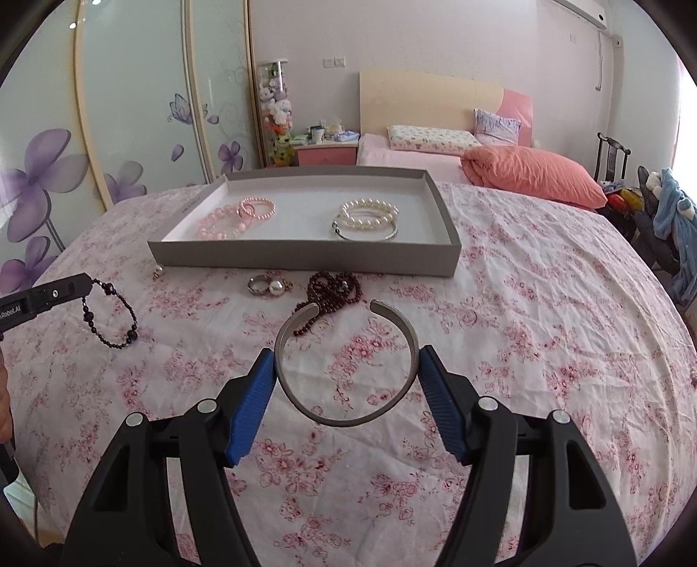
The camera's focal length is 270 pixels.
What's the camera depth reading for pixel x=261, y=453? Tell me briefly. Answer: The range from the camera to pixel x=261, y=453 is 4.9 inches.
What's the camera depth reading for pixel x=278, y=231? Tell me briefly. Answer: The range from the camera to pixel x=278, y=231 is 11.6 inches.
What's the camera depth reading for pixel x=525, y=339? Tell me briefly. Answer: The range from the camera to pixel x=525, y=339 is 6.8 inches.
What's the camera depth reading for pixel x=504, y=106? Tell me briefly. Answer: The range from the camera to pixel x=504, y=106 is 61.2 inches.
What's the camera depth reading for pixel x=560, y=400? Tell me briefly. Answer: The range from the camera to pixel x=560, y=400 is 5.1 inches.
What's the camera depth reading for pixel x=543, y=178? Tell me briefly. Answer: The range from the camera to pixel x=543, y=178 is 34.0 inches.
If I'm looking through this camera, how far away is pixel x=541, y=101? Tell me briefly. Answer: The distance between the lens and pixel x=541, y=101 is 58.1 inches.
